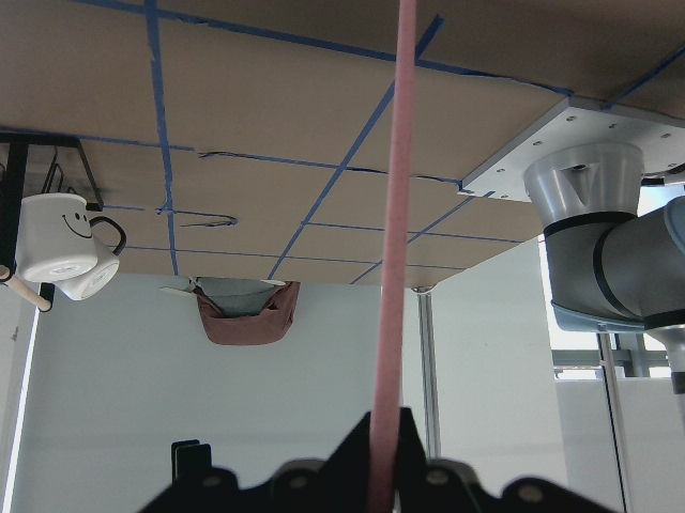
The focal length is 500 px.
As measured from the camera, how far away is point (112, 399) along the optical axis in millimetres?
2193

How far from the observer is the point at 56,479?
6.812 feet

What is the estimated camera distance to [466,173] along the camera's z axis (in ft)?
2.380

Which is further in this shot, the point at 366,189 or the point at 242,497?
the point at 366,189

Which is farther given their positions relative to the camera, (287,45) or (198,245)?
(198,245)

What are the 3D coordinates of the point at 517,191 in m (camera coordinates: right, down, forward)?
(0.267, -0.100, 0.769)

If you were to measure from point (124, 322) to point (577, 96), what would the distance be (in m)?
2.192

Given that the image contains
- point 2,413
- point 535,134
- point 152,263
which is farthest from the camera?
point 2,413

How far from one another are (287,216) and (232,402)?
166.3cm

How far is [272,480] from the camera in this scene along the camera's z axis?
112 millimetres

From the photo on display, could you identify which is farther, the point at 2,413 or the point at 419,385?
the point at 2,413

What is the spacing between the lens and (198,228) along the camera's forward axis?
92.7cm

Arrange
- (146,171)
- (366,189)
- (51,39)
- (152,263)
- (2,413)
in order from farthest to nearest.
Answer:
(2,413), (152,263), (366,189), (146,171), (51,39)

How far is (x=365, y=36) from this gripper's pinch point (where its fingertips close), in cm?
38.3

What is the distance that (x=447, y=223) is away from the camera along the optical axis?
93.7 cm

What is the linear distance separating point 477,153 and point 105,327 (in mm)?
2074

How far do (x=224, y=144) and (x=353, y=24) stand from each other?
0.861 ft

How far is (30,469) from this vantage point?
2.059 meters

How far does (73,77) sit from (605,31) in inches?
19.91

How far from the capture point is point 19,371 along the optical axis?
2087 millimetres

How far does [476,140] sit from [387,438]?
56.5 cm

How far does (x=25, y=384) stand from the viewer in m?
2.119

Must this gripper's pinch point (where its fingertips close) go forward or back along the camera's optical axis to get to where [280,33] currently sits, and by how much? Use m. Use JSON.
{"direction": "forward", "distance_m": 0.280}

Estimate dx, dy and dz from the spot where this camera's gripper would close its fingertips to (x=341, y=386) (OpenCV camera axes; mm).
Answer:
(-25, 580, 2284)

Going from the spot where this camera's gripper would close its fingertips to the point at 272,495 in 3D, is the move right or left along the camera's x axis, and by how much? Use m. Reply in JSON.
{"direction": "left", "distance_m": 0.027}

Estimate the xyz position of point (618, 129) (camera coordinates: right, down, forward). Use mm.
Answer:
(323, -150, 588)

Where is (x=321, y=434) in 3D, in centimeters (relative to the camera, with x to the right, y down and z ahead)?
(-11.0, 85.0, 237.5)
